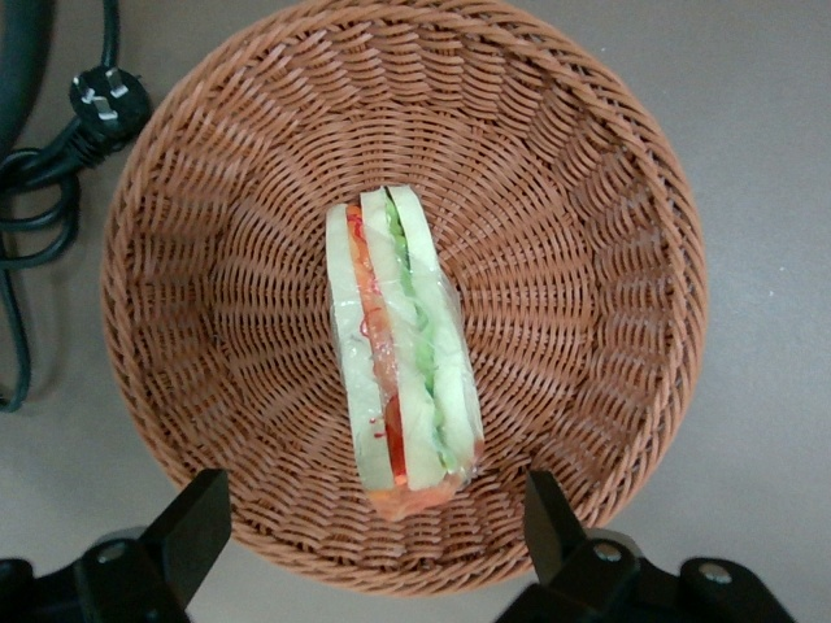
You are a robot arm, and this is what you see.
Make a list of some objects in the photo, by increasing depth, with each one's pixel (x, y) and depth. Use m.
wrapped sandwich: [417, 428], 0.178 m
round brown wicker basket: [564, 219], 0.263 m

